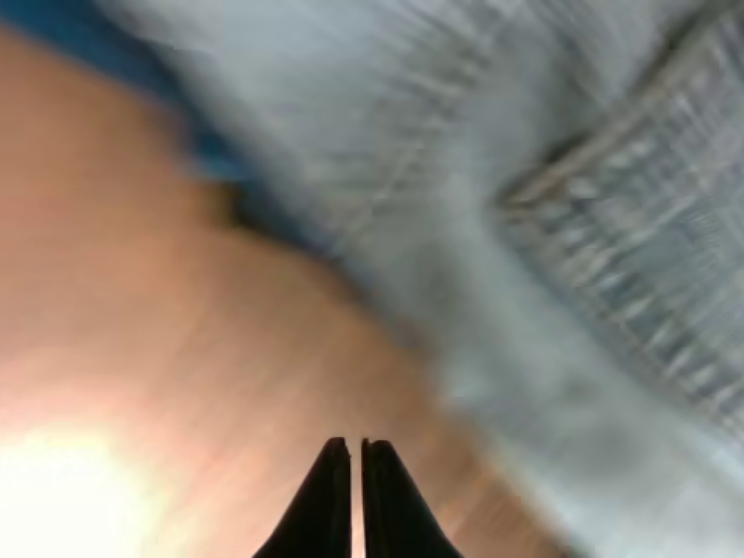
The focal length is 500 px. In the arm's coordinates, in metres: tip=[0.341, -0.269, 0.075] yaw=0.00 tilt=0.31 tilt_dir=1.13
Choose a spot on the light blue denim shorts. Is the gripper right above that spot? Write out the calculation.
Light blue denim shorts: at (650, 217)
Going straight down, the gripper lands at: (336, 342)
Gap right in the image: about 0.055 m
Gap up in the image: about 0.046 m
Image right, in the arm's axes = (cos(yaw), sin(yaw)) = (cos(0.00), sin(0.00)) = (1.000, 0.000)
Image up, in the arm's axes = (-sin(yaw), cos(yaw)) = (0.000, 1.000)
Move = gap right * image right + gap up * image up = 0.055 * (1.000, 0.000) + 0.046 * (0.000, 1.000) = (0.055, 0.046) m
New position = tip + move = (0.341, -0.269) + (0.055, 0.046) = (0.396, -0.223) m
Distance to move = sqrt(0.055^2 + 0.046^2) = 0.072 m
Lined up (within 0.02 m)? 0.072 >= 0.02, so no
